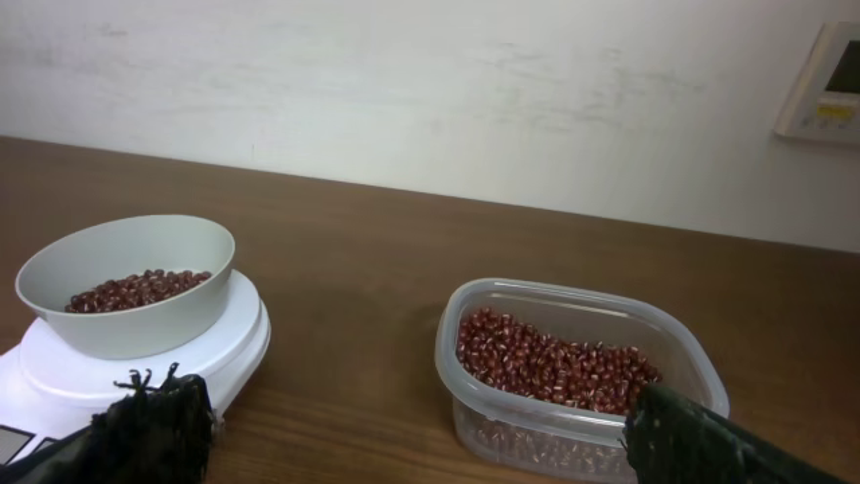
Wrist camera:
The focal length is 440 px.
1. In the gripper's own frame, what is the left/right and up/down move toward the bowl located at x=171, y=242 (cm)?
Go 19.8 centimetres left and 6.8 centimetres down.
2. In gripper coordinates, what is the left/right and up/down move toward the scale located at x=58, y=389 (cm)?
You'd move 21.5 centimetres left and 11.2 centimetres down.
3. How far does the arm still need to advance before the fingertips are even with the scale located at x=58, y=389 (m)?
I'd say 0.120 metres.
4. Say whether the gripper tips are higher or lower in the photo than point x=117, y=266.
The gripper tips are lower in the photo.
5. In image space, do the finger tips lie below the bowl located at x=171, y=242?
Yes.
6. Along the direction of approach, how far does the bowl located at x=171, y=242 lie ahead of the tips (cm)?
The bowl located at x=171, y=242: 23.0 centimetres.
